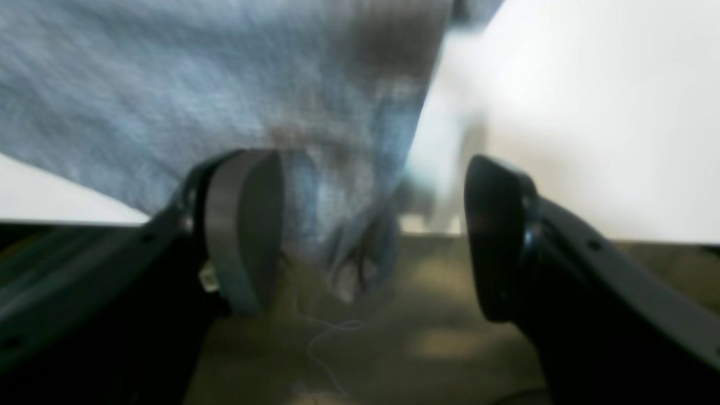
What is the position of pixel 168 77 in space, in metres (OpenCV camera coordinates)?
(-0.058, -0.038, 0.120)

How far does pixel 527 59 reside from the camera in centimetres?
12.6

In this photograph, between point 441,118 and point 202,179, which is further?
point 441,118

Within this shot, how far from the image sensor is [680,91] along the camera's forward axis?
0.125 meters

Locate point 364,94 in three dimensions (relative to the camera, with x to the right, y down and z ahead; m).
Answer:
(0.002, -0.032, 0.115)

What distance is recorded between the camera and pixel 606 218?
0.145 metres

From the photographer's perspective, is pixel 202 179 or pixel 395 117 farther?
pixel 395 117

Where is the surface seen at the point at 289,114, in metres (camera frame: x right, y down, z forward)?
(-0.022, -0.027, 0.120)

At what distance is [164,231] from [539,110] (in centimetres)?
12.1

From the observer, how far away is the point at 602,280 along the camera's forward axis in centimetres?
6.3

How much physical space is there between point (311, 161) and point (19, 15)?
96mm

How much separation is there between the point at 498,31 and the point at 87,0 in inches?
5.15

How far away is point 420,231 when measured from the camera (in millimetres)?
139

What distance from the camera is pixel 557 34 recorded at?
12.2cm

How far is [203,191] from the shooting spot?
82mm

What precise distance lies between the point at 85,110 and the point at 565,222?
143mm

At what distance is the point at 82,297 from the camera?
61 millimetres

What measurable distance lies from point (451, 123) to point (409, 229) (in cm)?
4.1

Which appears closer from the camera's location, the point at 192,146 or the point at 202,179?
the point at 202,179

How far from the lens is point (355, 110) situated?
11.7 cm

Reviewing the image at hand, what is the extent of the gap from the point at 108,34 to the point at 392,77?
0.085 meters
